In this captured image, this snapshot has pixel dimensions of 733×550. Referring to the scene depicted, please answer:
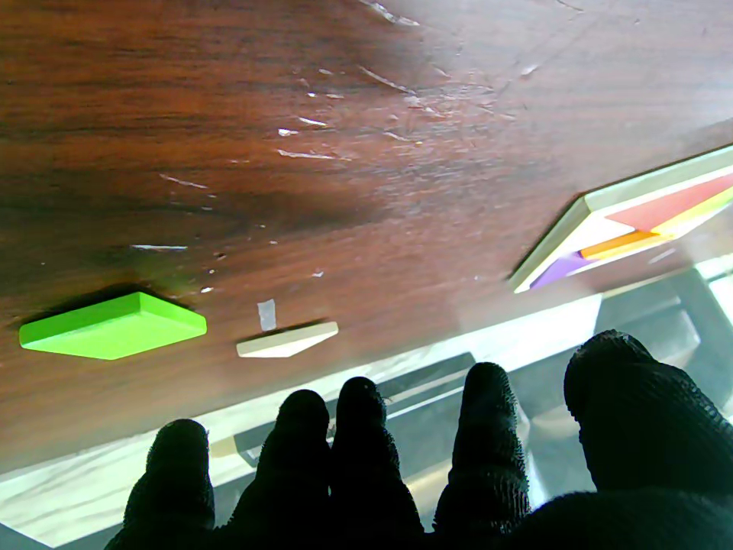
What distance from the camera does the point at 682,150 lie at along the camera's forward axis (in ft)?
0.695

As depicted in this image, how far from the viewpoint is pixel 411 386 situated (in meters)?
0.636

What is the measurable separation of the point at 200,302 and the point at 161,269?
44 mm

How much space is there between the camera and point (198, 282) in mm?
173

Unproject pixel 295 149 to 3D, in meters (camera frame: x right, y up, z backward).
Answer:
(-0.019, 0.034, -0.115)

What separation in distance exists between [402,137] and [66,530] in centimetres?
61.4

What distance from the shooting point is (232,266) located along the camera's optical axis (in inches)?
6.68

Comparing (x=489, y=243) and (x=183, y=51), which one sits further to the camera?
(x=489, y=243)

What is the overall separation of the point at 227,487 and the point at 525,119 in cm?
56.0

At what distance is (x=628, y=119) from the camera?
16.2 centimetres

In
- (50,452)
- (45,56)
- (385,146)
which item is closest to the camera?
(45,56)

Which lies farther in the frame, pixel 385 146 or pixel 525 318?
pixel 525 318

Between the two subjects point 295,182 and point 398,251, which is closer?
point 295,182

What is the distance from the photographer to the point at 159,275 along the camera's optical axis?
156mm

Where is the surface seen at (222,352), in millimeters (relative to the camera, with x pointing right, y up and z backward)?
(-100, -54, -289)

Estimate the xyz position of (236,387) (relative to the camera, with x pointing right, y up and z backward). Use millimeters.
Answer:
(-138, -119, -441)

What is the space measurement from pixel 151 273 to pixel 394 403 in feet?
1.712

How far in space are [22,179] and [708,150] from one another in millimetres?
297

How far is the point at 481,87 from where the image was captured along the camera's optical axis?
0.379ft

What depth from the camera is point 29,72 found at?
2.84 inches

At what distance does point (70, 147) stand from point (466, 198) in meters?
0.142

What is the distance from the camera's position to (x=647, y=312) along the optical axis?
81.7cm

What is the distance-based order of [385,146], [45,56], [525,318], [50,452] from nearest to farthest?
[45,56] → [385,146] → [50,452] → [525,318]
